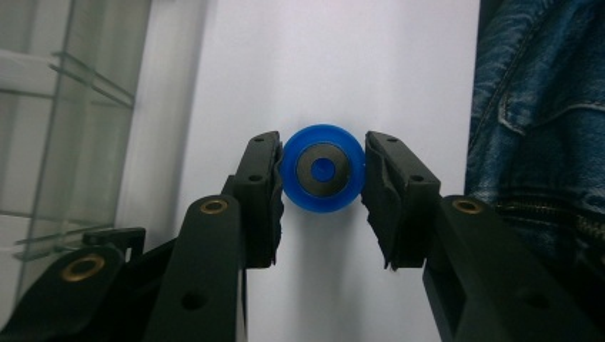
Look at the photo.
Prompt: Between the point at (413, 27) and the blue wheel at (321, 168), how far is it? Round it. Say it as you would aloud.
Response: Three inches.

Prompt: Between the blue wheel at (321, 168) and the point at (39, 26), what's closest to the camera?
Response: The blue wheel at (321, 168).

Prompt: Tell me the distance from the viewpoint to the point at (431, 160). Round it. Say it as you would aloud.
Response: Five inches.

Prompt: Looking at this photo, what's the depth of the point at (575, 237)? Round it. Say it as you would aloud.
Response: Five inches.

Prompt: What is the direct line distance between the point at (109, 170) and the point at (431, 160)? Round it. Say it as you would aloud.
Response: Five inches.

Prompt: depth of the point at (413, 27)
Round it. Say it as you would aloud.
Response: Five inches.

